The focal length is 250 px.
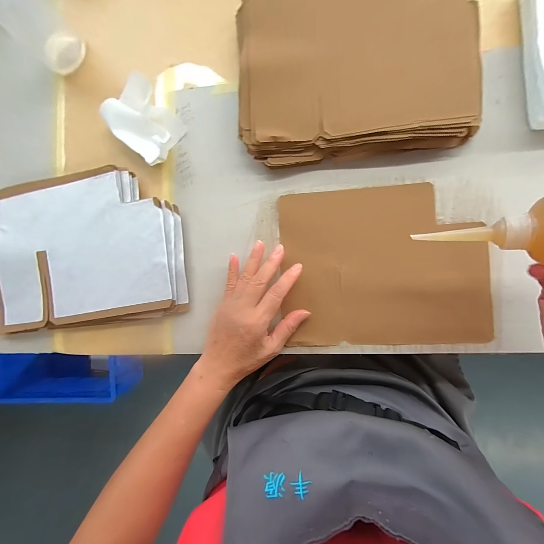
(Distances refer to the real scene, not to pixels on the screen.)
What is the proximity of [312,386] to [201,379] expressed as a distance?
15.1 cm

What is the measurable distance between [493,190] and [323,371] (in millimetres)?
314

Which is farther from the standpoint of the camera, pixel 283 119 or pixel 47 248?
pixel 47 248

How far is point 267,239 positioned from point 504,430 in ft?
3.762

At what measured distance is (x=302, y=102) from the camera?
0.946 feet

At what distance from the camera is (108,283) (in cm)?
32.7

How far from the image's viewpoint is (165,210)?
324mm

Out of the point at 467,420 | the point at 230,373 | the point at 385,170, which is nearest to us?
the point at 230,373

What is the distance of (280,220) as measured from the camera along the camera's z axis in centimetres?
32.1

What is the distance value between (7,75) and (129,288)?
402 mm

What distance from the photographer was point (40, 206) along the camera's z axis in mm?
335

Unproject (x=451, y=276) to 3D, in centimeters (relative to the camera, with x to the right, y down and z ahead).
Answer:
(21.9, 0.5, 29.9)

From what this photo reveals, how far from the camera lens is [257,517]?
0.581ft

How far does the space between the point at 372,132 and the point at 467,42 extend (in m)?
0.127

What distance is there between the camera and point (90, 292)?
330mm

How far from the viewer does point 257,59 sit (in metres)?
0.281

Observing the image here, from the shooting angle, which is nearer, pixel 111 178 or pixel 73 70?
pixel 111 178

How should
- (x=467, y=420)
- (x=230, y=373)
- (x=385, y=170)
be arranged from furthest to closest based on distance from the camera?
1. (x=467, y=420)
2. (x=385, y=170)
3. (x=230, y=373)

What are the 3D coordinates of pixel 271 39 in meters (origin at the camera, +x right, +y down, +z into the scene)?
(-0.001, -0.268, 0.283)

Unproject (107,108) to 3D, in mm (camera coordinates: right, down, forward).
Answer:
(-212, -211, 317)

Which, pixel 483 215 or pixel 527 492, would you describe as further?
pixel 527 492

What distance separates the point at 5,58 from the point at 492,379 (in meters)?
1.497

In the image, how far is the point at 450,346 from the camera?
292 millimetres
